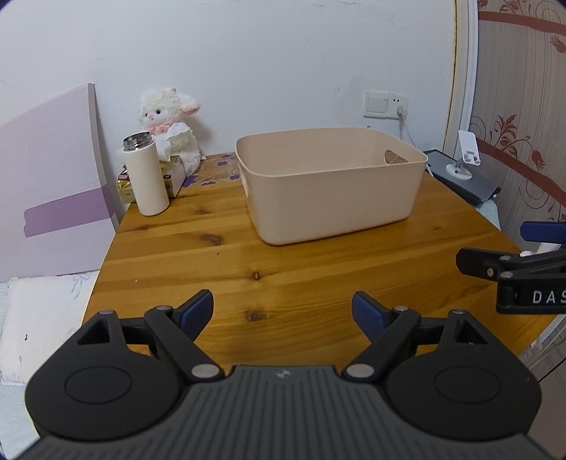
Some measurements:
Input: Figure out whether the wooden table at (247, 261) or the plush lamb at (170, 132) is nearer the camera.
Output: the wooden table
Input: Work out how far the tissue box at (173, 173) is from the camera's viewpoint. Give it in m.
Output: ~0.503 m
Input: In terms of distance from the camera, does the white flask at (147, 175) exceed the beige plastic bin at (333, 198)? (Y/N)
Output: Y
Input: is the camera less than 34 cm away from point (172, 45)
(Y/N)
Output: N
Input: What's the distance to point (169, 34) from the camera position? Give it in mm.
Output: ~482 mm
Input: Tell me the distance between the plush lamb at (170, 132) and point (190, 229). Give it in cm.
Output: ~26.2 cm
